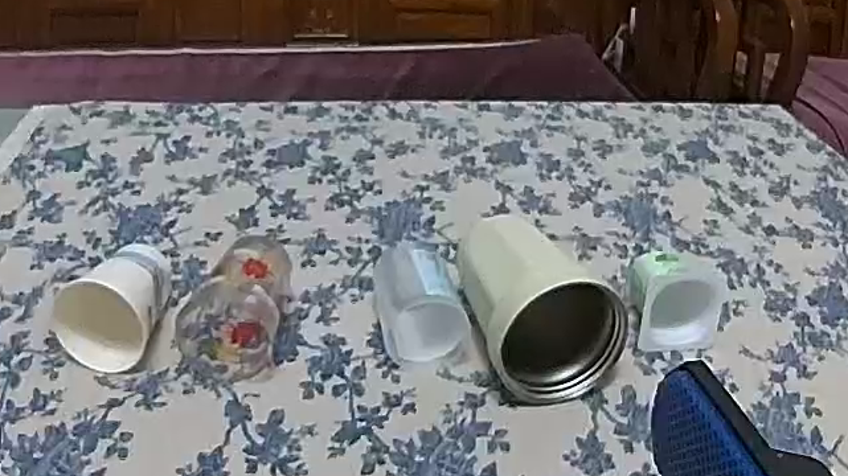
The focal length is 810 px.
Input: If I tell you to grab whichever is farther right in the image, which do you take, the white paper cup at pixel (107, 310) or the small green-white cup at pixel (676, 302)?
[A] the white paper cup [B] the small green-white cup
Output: [B]
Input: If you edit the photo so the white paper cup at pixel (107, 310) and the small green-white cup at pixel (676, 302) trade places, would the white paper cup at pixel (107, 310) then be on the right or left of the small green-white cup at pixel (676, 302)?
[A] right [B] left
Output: [A]
